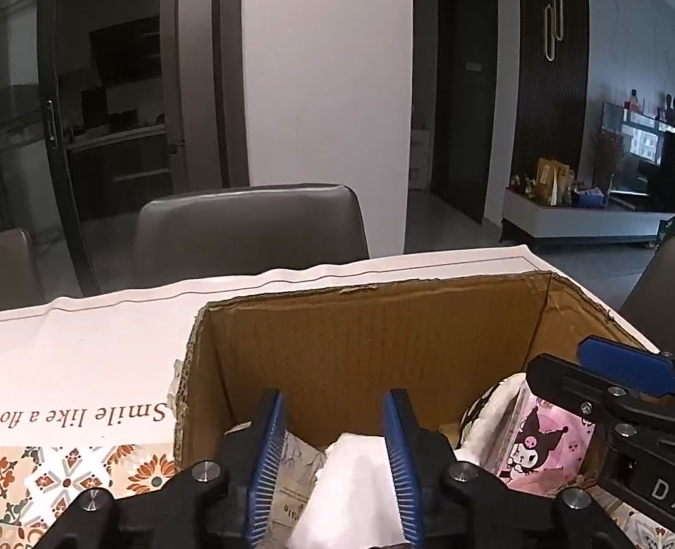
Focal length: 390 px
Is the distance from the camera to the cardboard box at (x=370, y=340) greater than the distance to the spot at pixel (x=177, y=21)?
No
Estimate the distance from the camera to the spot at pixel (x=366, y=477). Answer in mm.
157 mm
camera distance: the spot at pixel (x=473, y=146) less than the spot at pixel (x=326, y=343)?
No
